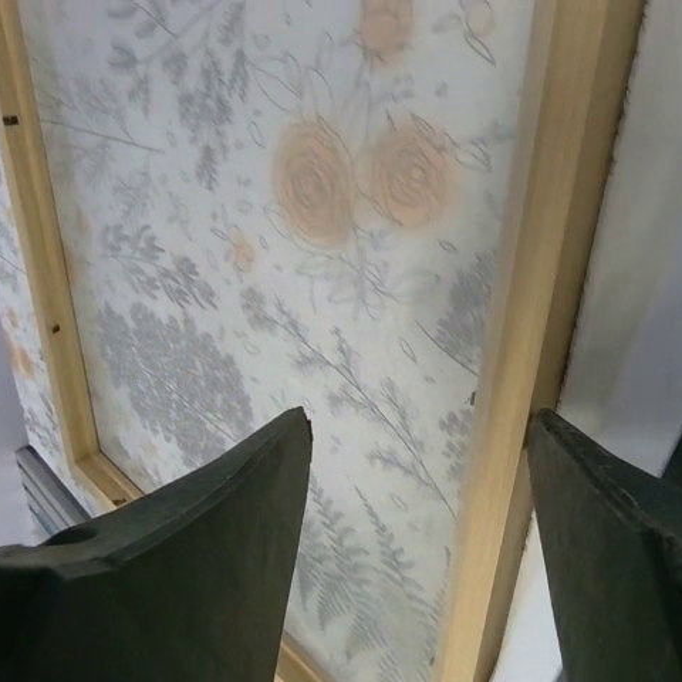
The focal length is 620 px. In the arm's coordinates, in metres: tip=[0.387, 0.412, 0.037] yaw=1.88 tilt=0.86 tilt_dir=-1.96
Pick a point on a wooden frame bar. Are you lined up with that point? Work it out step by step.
Wooden frame bar: at (584, 29)
Going straight down, the gripper lands at: (478, 391)
Offset right in the image ≈ 0.025 m
Offset up in the image ≈ 0.085 m
Image right, in the arm's axes = (cos(yaw), sin(yaw)) = (cos(1.88), sin(1.88)) = (-0.304, 0.953)
Image up, in the arm's axes = (-sin(yaw), cos(yaw)) = (-0.953, -0.304)
Move = offset right × image right + offset up × image up = 0.025 × (-0.304, 0.953) + 0.085 × (-0.953, -0.304) = (-0.089, -0.002) m
Target = tip + move = (0.387, 0.412) + (-0.089, -0.002) = (0.298, 0.410) m
Distance to move = √((-0.089)² + (-0.002)²) = 0.089 m
Lined up (within 0.02 m)? 0.089 ≥ 0.02, so no
